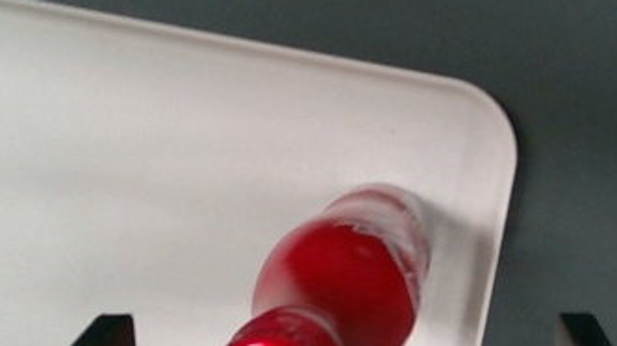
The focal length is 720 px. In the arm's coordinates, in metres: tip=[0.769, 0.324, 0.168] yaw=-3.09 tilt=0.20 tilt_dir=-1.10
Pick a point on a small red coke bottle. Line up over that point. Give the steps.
Small red coke bottle: pixel (334, 302)
Going straight down, the gripper lands at: (366, 273)
Offset right in the image ≈ -0.008 m
Offset up in the image ≈ -0.006 m
Image right, in the arm's axes = (cos(yaw), sin(yaw)) = (cos(-3.09), sin(-3.09)) = (-0.999, -0.052)
Image up, in the arm's axes = (-sin(yaw), cos(yaw)) = (0.052, -0.999)
Move = offset right × image right + offset up × image up = -0.008 × (-0.999, -0.052) + (-0.006) × (0.052, -0.999) = (0.008, 0.006) m
Goal = tip + move = (0.769, 0.324) + (0.008, 0.006) = (0.777, 0.330) m
Distance to move = √(0.008² + 0.006²) = 0.010 m
Lined up to begin with (within 0.02 m)? 0.010 < 0.02, so yes
